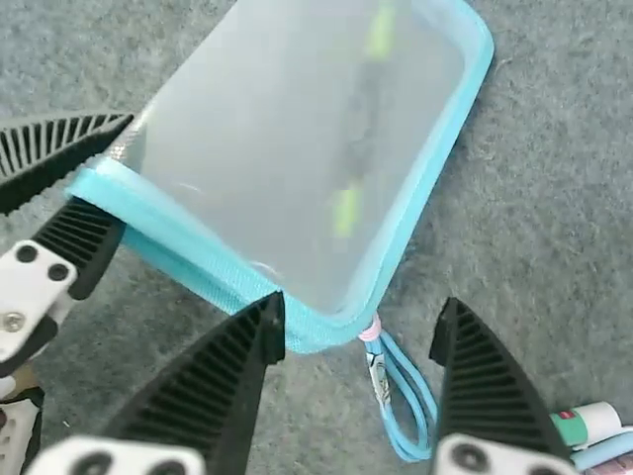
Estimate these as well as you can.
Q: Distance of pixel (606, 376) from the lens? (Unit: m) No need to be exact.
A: Roughly 0.28 meters.
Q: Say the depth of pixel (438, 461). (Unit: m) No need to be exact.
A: Roughly 0.07 meters.
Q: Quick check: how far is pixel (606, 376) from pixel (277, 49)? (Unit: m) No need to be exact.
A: Roughly 0.28 meters.
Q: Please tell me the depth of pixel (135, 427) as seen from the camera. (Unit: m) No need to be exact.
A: Roughly 0.08 meters.
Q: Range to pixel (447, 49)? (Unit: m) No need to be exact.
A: Roughly 0.25 meters.
